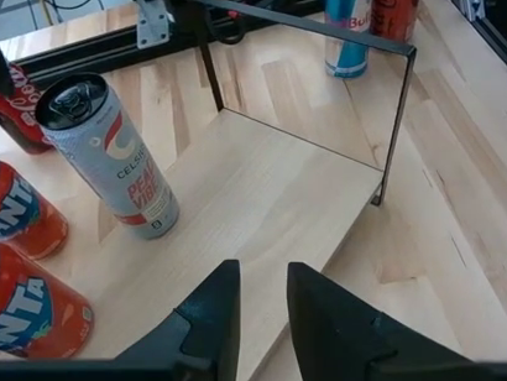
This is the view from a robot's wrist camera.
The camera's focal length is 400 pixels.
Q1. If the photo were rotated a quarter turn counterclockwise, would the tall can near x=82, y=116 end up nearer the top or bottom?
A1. bottom

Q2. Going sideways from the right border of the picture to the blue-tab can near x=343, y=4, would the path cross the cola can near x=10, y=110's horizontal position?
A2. no

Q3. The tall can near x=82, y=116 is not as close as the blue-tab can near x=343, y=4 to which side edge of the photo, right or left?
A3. right

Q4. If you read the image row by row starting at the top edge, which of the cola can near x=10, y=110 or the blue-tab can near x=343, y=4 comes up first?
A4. the blue-tab can

